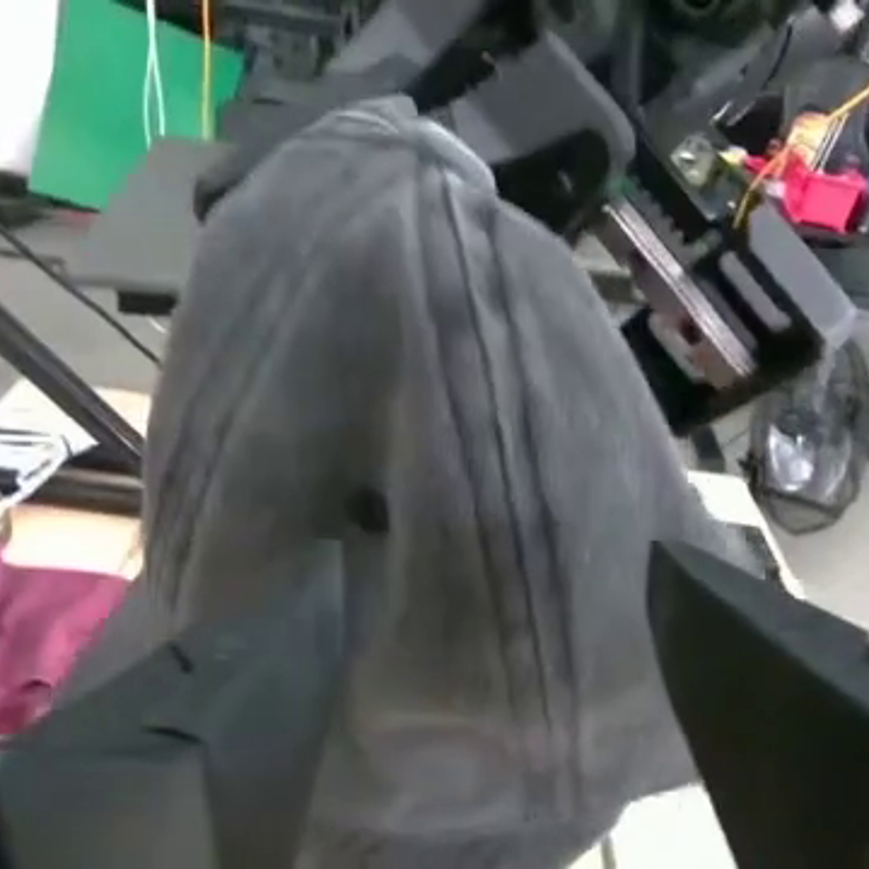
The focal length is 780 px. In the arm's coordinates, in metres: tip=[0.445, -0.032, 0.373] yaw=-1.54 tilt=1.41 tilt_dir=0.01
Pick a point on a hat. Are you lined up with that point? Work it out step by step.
Hat: pixel (397, 435)
Going straight down, the gripper lands at: (495, 621)
Offset right in the image ≈ -0.018 m
Offset up in the image ≈ 0.013 m
Image right, in the arm's axes = (cos(yaw), sin(yaw)) = (cos(-1.54), sin(-1.54)) = (0.031, -1.000)
Image up, in the arm's axes = (-sin(yaw), cos(yaw)) = (1.000, 0.031)
Move = offset right · image right + offset up · image up = -0.018 · (0.031, -1.000) + 0.013 · (1.000, 0.031) = (0.012, 0.018) m
Goal = tip + move = (0.445, -0.032) + (0.012, 0.018) = (0.457, -0.014) m
Length of the move = √(0.012² + 0.018²) = 0.022 m
Lined up (within 0.02 m)? 0.022 ≥ 0.02, so no
